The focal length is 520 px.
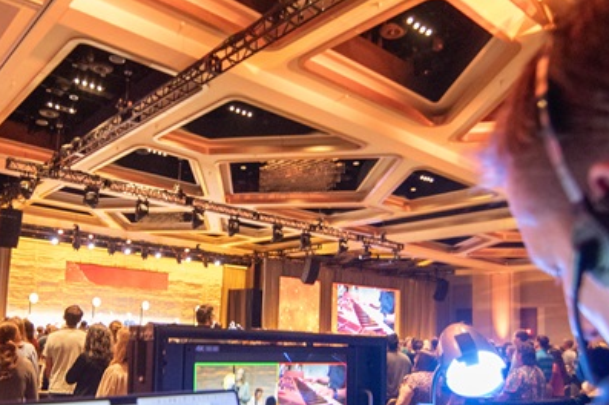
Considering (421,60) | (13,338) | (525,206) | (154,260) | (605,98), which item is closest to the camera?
(605,98)

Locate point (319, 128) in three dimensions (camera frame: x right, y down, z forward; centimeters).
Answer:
(10, -70, 563)

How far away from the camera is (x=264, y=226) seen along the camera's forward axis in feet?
29.9

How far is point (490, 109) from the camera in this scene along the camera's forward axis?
18.5 feet

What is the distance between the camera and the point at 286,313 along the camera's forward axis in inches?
455

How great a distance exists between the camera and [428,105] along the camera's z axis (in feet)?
18.9

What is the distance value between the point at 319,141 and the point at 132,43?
2558 millimetres

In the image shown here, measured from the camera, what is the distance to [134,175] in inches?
277

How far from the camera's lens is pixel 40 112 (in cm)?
555

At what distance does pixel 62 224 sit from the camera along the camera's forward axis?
29.2ft

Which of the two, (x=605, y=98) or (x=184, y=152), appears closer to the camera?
(x=605, y=98)

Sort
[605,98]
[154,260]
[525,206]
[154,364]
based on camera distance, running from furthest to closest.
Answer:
[154,260] > [154,364] > [525,206] > [605,98]

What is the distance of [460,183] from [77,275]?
680cm

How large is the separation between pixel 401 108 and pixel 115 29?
289cm

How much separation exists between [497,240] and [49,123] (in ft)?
26.2

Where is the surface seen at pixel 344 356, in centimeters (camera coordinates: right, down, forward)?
(10, 43, 141)

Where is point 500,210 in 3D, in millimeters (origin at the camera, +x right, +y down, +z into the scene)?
(2748, 221, 8255)

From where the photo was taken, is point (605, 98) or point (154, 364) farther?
point (154, 364)

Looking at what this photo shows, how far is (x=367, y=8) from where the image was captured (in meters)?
3.90

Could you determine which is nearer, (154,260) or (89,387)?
(89,387)

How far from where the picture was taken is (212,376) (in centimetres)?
112

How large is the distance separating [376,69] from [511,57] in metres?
1.07

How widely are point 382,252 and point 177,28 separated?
797 centimetres
